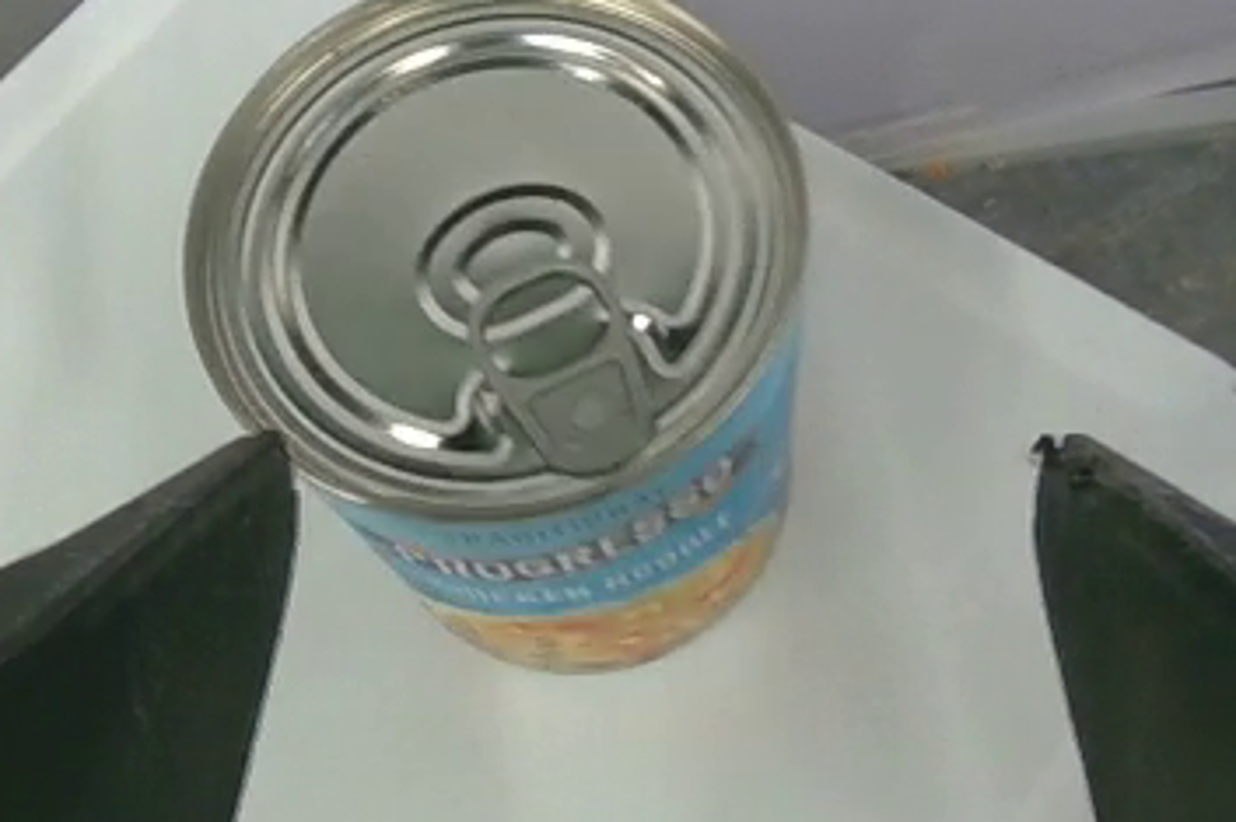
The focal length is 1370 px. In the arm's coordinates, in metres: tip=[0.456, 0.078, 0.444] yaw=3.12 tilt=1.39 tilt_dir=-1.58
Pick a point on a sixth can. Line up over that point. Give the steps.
Sixth can: pixel (509, 306)
Where the gripper would land: (707, 732)
Offset right in the image ≈ -0.022 m
Offset up in the image ≈ 0.034 m
Image right, in the arm's axes = (cos(yaw), sin(yaw)) = (cos(3.12), sin(3.12)) = (-1.000, 0.022)
Image up, in the arm's axes = (-sin(yaw), cos(yaw)) = (-0.022, -1.000)
Move = offset right · image right + offset up · image up = -0.022 · (-1.000, 0.022) + 0.034 · (-0.022, -1.000) = (0.021, -0.034) m
New position = tip + move = (0.456, 0.078) + (0.021, -0.034) = (0.477, 0.044) m
Distance to move = √(0.021² + (-0.034)²) = 0.040 m
Lined up before the move (within 0.02 m)? 0.040 ≥ 0.02, so no
